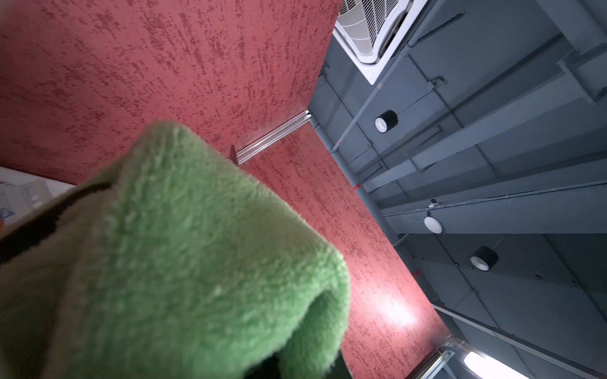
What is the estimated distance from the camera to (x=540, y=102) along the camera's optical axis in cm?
137.0

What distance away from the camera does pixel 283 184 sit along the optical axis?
86.5 centimetres

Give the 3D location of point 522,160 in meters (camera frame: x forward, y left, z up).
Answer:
(2.062, -2.151, 0.253)

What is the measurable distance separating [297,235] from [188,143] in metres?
0.041

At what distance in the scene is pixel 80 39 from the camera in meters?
0.251

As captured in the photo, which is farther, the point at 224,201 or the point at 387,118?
the point at 387,118

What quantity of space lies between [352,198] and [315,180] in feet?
0.552

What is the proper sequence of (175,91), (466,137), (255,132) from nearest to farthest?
(175,91) < (255,132) < (466,137)

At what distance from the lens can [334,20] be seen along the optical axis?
0.504 metres

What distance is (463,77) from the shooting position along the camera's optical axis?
210.0 centimetres

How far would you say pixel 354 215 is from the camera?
34.62 inches

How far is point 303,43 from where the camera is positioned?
1.657ft

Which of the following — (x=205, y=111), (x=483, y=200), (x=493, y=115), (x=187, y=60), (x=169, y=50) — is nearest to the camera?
(x=169, y=50)

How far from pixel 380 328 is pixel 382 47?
188.7cm

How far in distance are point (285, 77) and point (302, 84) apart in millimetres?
109

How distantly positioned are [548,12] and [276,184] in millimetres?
1778

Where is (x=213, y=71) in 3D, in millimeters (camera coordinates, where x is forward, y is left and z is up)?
(410, 169, 211)

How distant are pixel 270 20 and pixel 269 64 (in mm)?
108

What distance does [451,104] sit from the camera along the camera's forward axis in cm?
231.8

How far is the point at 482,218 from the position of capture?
84.07 inches

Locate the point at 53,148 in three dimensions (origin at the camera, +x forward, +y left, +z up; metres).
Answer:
(0.347, 0.405, 0.061)

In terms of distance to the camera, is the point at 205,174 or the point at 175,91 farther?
the point at 175,91

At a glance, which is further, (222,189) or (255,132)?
(255,132)
